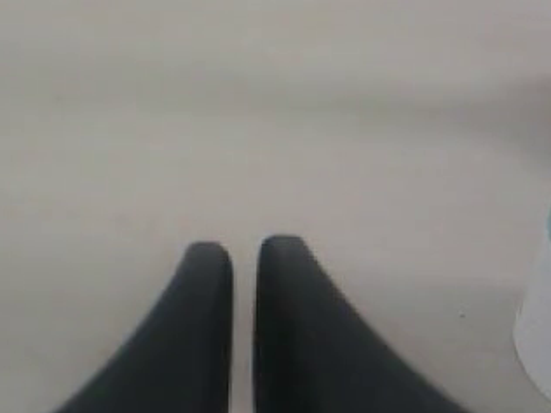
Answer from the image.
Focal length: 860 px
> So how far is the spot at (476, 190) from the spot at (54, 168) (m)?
Roughly 0.224 m.
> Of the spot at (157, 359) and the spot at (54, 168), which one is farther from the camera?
The spot at (54, 168).
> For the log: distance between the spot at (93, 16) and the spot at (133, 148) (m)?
Roughly 0.167 m.
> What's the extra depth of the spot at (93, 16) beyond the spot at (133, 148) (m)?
Roughly 0.123 m.
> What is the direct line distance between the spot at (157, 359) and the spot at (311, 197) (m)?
Roughly 0.360 m.
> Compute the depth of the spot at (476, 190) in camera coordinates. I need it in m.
Roughly 0.465 m.
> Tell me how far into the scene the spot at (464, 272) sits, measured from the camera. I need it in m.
Roughly 0.412 m.
